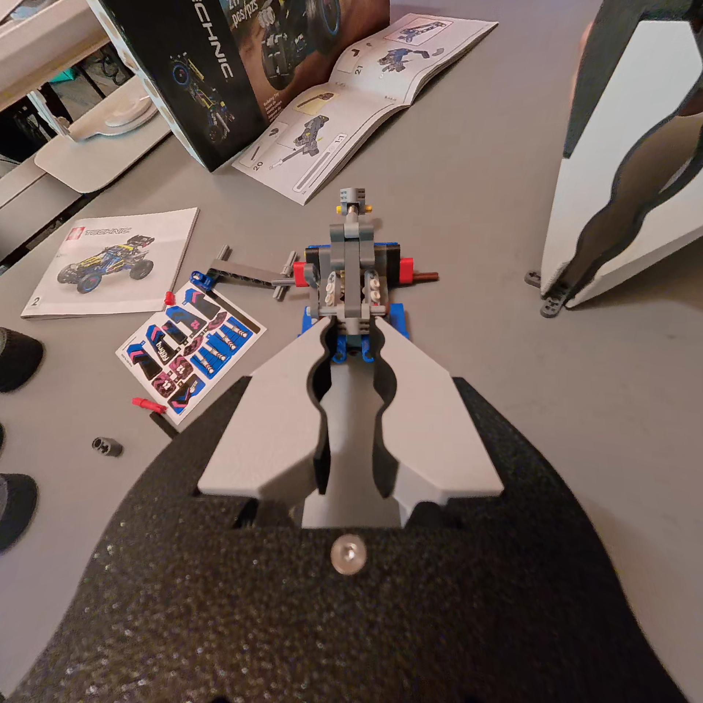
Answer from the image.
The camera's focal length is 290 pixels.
Query: The surface at (531, 255) is how far from the camera? Roughly is fine. Reply in plain English.
Result: It's about 7 in away.
Query: Let me know the depth of the surface at (416, 364). Roughly is fine. Reply in plain English.
Result: It's about 4 in away.
Query: What's the distance to the surface at (177, 538) from the camera position? Roughly is fine. Reply in plain English.
Result: It's about 2 in away.
Query: checking depth order, the surface at (358, 175) or the surface at (259, 311) nearer the camera? Reply in plain English.
Result: That's the surface at (259, 311).
Query: Estimate the distance between the camera and the surface at (141, 401). Roughly is fine. Reply in plain English.
Result: It's roughly 7 in from the lens.
Query: quick q: the surface at (562, 10) under 5 in from the cam? (yes/no)
Result: no
Query: Give the 3D distance separating the surface at (416, 364) and the surface at (177, 538). Roughly is fine. Reply in plain English.
Result: Roughly 3 in in a straight line.
Query: Distance of the surface at (562, 10) relative to the surface at (259, 311)? Roughly is fine. Reply in plain English.
Result: 15 in
